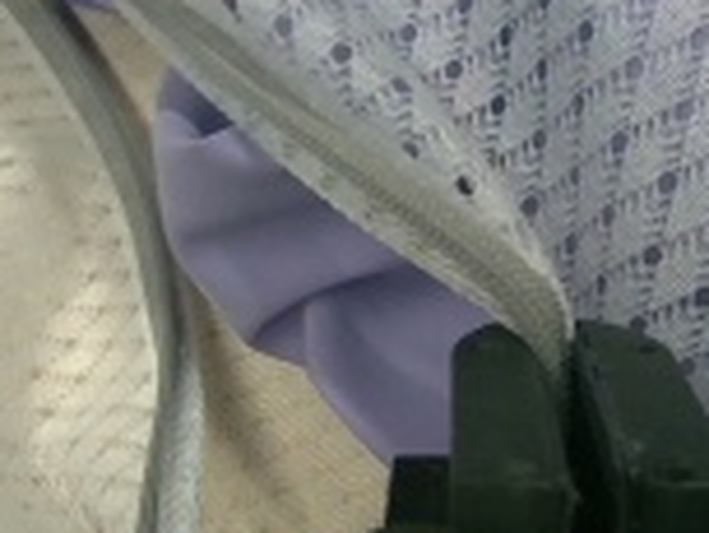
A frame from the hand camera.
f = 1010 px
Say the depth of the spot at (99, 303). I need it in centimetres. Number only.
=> 17.6
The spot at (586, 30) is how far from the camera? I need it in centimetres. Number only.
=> 15.2
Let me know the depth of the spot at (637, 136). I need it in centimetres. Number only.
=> 14.6
